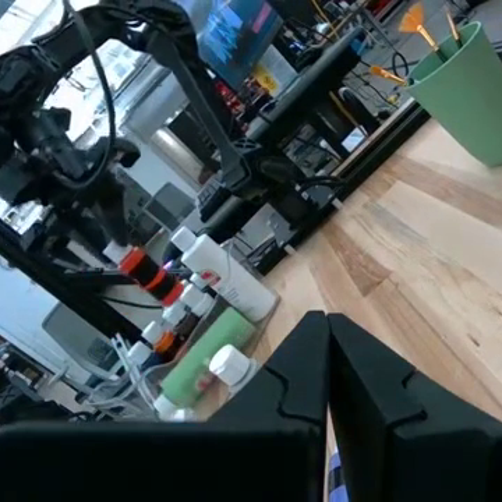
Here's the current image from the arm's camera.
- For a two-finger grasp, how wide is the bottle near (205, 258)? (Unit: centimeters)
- 4.6 centimeters.
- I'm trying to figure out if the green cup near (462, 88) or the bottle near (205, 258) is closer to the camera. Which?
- The green cup.
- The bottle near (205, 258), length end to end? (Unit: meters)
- 0.166 meters.
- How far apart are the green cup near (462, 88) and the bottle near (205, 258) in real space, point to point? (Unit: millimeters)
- 358 millimeters.
